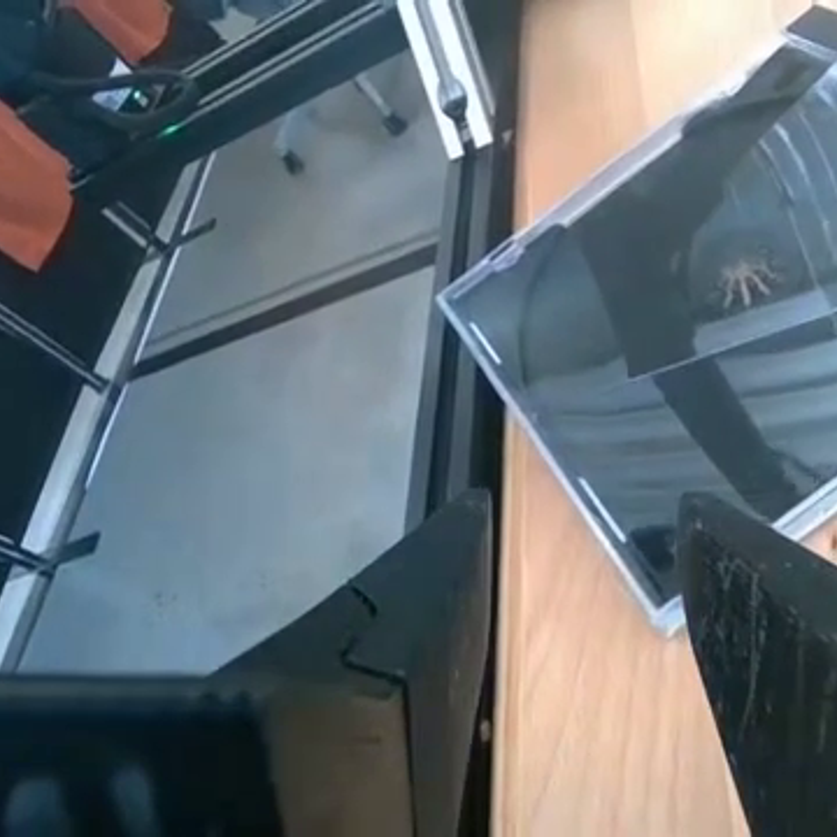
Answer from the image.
### Along the gripper frame's vertical axis, how far is the case seen at <812, 270> from where the gripper points?
up by 2.5 centimetres

### How far to the side of the end effector does the case seen at <812, 270> lie?
right by 6.4 centimetres

### In gripper-forward terms, how far away is the case seen at <812, 270> from the tips?
9.3 centimetres

